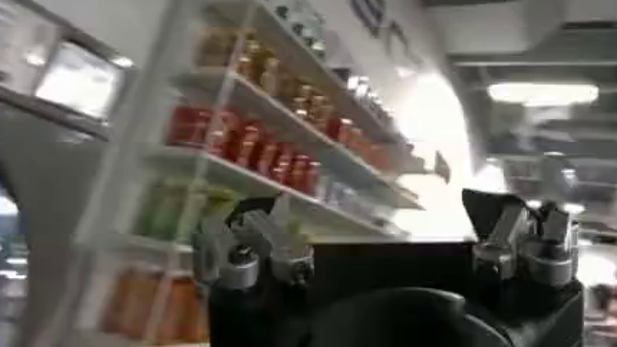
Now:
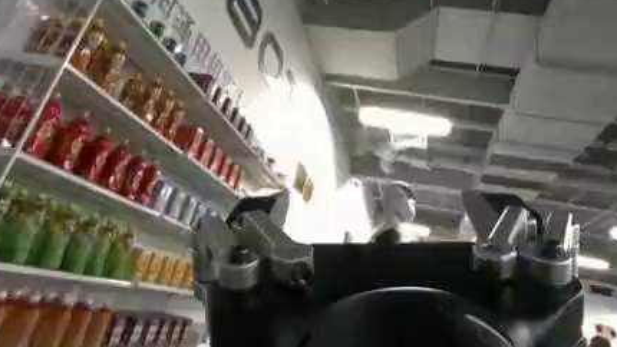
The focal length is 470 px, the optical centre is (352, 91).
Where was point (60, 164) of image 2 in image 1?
[238, 162]
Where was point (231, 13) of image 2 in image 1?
[355, 6]
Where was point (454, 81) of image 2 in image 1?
[592, 42]
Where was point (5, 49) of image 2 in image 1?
[182, 66]
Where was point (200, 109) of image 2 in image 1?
[343, 102]
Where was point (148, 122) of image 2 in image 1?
[302, 118]
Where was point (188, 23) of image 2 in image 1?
[319, 22]
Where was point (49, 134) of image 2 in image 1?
[226, 136]
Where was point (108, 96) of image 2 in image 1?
[268, 98]
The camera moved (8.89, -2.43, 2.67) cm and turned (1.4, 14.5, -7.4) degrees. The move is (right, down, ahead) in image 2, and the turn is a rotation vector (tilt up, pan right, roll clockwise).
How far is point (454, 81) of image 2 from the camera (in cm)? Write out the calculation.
Same point in image 1: (592, 42)
Lens distortion: small
With the camera's turn undone = (592, 42) rotated by (-1.4, -14.5, 7.4) degrees = (460, 79)
Parallax in x = 460 - 454 = 6 px, too small to triangulate
Estimated depth ≈ 475.8 cm
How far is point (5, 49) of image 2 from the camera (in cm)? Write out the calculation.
Same point in image 1: (182, 66)
Lens distortion: too large to triangulate
Estimated depth ≈ 142.7 cm
